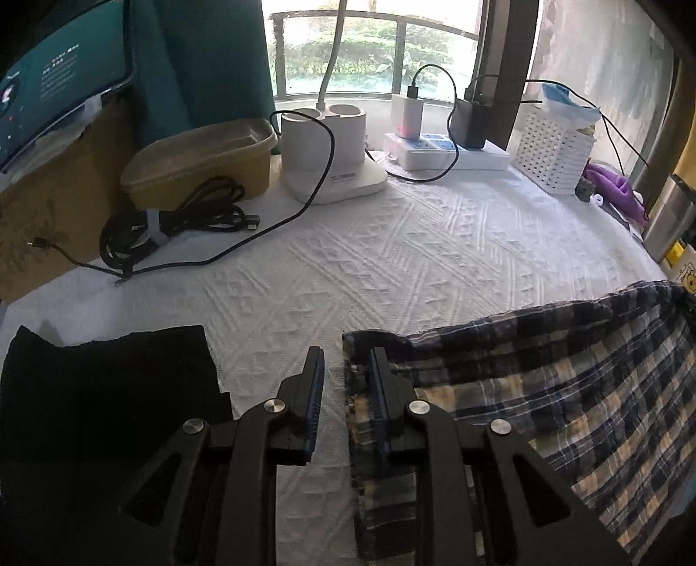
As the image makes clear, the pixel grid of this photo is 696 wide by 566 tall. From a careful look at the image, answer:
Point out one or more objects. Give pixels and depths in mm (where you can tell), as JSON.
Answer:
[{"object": "white textured tablecloth", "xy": [435, 261], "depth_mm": 200}, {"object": "power strip", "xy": [448, 150], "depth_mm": 286}, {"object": "white perforated basket", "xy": [553, 153], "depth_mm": 258}, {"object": "tan lidded container", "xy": [196, 161], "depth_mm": 188}, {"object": "cardboard box", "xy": [48, 218]}, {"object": "plaid pants", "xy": [544, 392], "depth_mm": 120}]

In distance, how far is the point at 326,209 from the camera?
0.768ft

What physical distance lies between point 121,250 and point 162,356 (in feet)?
0.416

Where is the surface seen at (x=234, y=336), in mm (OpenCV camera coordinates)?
(-68, 30, 152)

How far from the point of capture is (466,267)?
19.8 cm

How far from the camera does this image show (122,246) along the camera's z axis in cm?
17.1

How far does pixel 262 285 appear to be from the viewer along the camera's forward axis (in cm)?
17.7

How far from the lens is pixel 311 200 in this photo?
0.218m

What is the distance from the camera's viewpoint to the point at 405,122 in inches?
11.27

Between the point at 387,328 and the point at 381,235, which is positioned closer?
the point at 387,328

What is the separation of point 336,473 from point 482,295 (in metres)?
0.154

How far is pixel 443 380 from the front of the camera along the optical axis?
0.425 feet

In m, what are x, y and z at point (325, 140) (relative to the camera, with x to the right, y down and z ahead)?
(-0.018, -0.137, 0.221)

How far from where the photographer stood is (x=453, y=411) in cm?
12.0

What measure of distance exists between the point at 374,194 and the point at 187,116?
24.7 centimetres

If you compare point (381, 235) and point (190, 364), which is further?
point (381, 235)

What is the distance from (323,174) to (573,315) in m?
0.228

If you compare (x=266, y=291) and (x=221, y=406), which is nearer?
(x=221, y=406)
